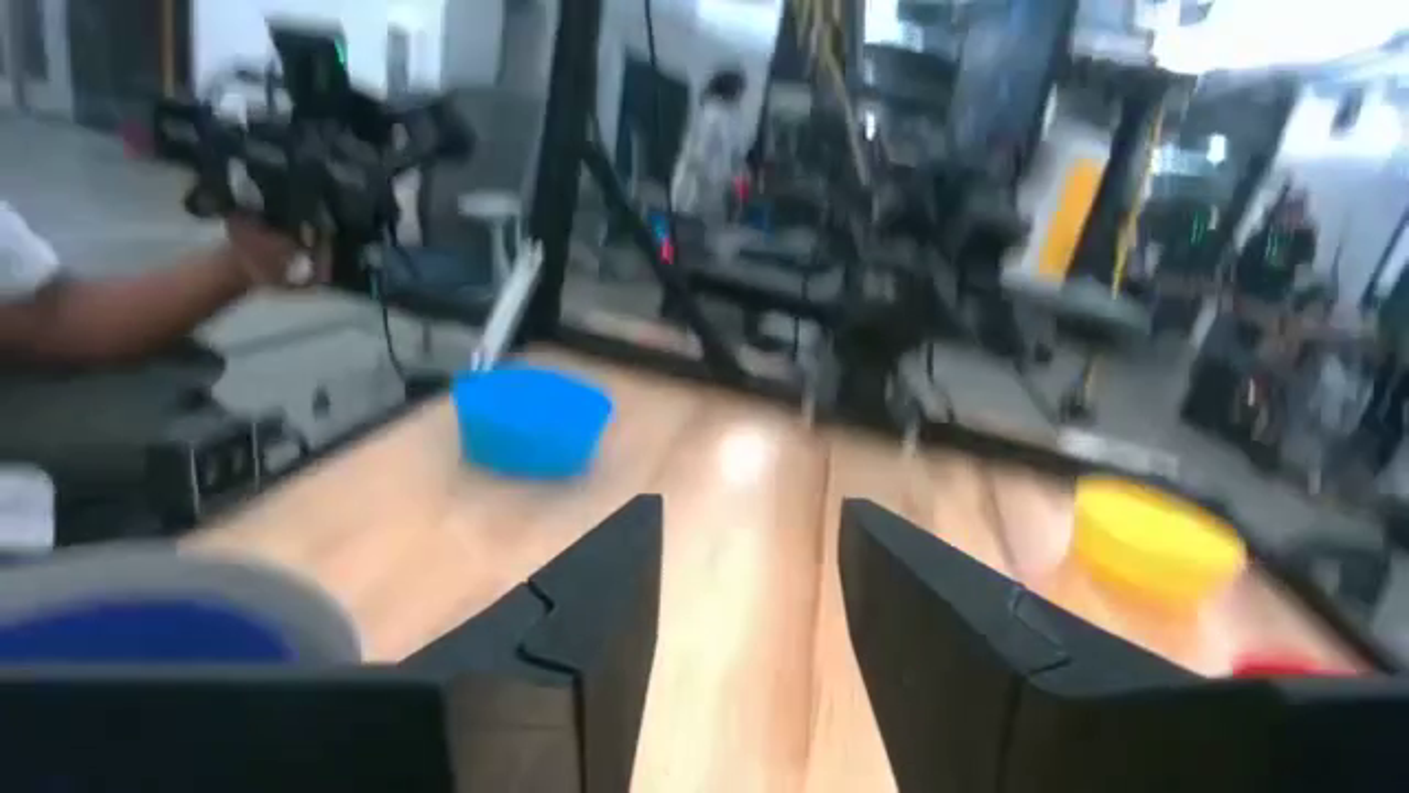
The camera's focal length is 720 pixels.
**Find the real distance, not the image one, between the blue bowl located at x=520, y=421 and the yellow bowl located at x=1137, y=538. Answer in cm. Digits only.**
47.9

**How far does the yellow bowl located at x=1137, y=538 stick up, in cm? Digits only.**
4.2

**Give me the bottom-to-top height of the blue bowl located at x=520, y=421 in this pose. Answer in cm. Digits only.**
4.5

